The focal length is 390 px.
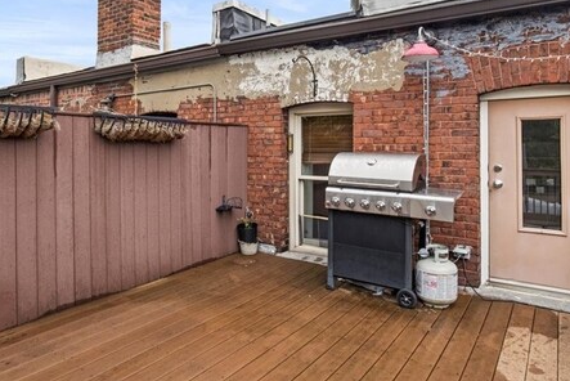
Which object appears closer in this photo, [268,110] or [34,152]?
[34,152]

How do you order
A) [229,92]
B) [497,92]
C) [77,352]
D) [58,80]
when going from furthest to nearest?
[58,80] → [229,92] → [497,92] → [77,352]

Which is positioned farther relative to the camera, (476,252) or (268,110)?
(268,110)

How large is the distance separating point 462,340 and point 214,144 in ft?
10.4

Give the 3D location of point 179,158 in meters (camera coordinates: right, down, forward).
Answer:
(-1.16, -0.35, 4.21)

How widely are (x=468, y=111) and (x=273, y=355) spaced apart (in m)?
2.75

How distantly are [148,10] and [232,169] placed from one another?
4018mm

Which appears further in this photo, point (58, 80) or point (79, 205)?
point (58, 80)

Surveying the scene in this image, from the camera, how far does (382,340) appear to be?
285 centimetres

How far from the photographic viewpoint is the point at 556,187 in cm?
354

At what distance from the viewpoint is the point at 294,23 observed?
4.76 m

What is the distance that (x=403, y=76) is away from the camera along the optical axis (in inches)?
157

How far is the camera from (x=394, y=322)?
3.14m

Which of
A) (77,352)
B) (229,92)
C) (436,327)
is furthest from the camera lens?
(229,92)

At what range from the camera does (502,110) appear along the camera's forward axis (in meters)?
3.66

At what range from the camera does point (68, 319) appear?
121 inches

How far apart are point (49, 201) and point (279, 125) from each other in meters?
2.70

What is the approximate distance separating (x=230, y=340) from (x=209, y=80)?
149 inches

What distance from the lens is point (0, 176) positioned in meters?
2.79

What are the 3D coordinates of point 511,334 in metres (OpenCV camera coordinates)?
(1.61, 1.02, 2.97)

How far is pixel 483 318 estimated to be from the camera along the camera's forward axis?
127 inches

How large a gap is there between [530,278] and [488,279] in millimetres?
339

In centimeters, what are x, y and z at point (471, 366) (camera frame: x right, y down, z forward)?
(113, 106, 253)
